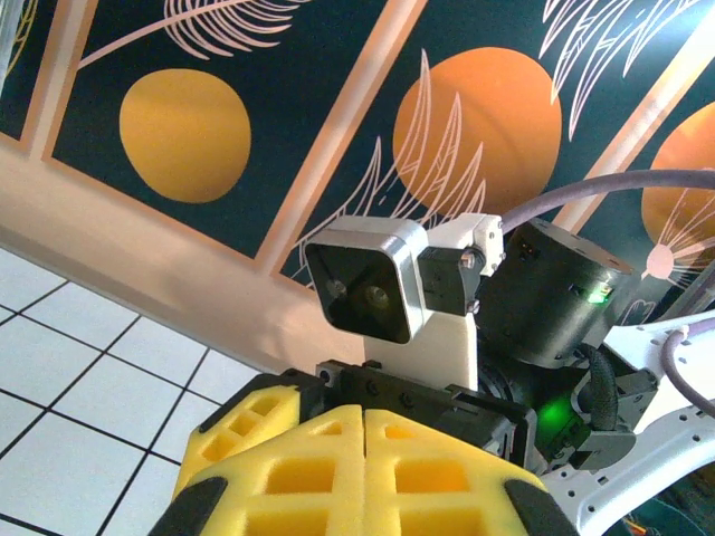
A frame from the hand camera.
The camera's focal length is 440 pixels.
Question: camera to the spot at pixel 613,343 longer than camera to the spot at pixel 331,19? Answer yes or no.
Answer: No.

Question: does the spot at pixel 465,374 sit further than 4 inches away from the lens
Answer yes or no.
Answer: Yes.

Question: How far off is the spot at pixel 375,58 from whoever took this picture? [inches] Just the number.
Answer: 22.0

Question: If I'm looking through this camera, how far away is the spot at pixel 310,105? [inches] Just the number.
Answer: 22.8

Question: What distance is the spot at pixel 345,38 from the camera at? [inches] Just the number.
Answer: 21.6

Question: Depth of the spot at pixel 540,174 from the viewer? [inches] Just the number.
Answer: 24.1

